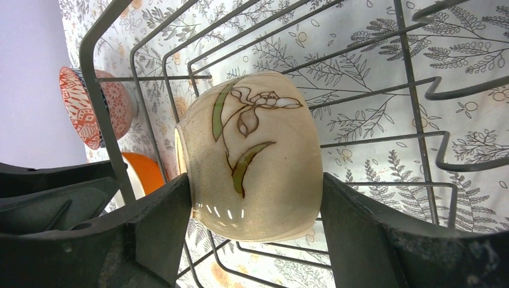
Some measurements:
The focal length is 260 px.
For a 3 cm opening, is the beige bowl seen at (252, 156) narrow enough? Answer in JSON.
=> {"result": false}
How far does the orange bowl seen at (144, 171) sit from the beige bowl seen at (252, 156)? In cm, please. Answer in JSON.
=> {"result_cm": 27.3}
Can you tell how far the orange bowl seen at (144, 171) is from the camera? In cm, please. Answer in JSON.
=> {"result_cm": 35.1}
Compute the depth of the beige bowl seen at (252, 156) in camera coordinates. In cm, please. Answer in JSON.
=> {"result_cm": 12.5}
